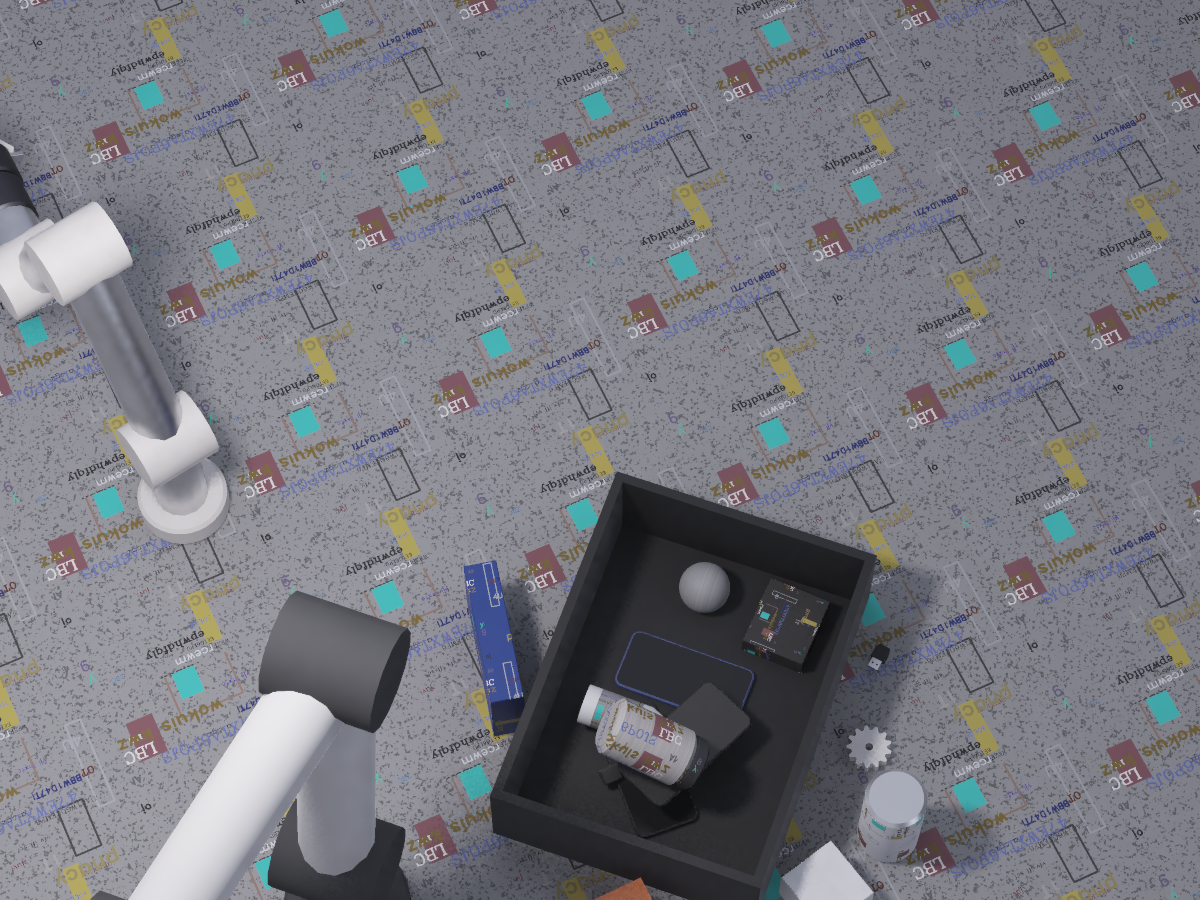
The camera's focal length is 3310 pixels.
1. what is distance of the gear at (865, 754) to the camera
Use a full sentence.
The camera is separated from the gear at (865, 754) by 11.8 ft.
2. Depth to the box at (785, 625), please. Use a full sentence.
The depth at the box at (785, 625) is 12.0 ft.
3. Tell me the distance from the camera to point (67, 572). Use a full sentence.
Point (67, 572) has a depth from the camera of 12.2 ft.
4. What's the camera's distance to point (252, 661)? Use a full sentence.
Measured from the camera, point (252, 661) is 12.0 ft away.
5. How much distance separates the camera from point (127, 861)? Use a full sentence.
The range from the camera to point (127, 861) is 11.7 ft.
